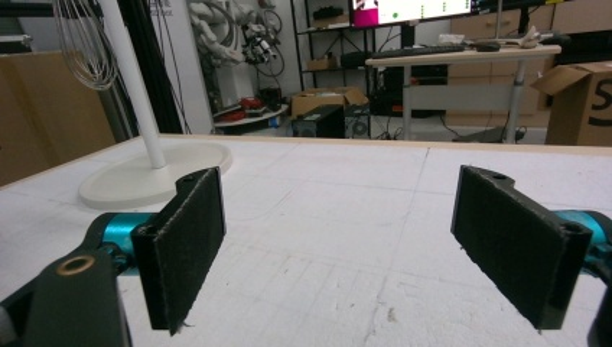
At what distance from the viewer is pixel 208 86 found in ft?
9.29

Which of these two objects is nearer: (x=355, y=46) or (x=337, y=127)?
(x=337, y=127)

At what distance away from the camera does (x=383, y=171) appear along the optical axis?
1.242ft

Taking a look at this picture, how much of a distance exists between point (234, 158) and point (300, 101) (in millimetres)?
2273

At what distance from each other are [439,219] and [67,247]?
357mm

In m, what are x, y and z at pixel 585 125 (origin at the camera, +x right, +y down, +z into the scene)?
(1.215, -0.213, 1.347)

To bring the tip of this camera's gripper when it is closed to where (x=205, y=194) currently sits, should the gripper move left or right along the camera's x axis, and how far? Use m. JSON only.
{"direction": "left", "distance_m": 0.038}

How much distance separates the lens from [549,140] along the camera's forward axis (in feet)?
5.28

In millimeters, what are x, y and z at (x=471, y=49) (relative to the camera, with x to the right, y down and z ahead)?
(800, -598, 1496)

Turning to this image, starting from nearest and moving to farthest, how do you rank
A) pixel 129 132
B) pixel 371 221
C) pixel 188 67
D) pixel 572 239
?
pixel 572 239
pixel 371 221
pixel 129 132
pixel 188 67

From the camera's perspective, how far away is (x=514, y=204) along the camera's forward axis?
7.7 centimetres

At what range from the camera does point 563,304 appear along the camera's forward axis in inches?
2.63

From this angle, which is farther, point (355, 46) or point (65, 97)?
point (355, 46)

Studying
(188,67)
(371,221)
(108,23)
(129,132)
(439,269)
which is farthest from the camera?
(188,67)

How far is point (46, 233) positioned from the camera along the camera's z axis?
33.8 centimetres

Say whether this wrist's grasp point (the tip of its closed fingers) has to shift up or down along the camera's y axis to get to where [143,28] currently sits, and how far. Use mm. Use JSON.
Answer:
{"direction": "up", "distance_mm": 594}

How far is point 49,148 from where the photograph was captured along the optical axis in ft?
4.50

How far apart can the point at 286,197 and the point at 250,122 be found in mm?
2478

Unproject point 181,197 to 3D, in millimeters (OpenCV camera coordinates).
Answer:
(-32, 6, 81)

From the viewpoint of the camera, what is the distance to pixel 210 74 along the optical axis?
2820mm

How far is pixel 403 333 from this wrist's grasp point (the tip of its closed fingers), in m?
0.12

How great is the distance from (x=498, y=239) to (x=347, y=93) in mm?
2721

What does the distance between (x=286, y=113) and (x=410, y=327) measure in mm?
2956

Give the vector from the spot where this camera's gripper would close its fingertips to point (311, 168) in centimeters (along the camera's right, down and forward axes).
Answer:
(-0.1, -1.6, 30.4)

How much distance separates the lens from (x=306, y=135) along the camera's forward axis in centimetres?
181.7

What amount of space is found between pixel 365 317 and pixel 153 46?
1423mm

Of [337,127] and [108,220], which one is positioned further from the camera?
[337,127]
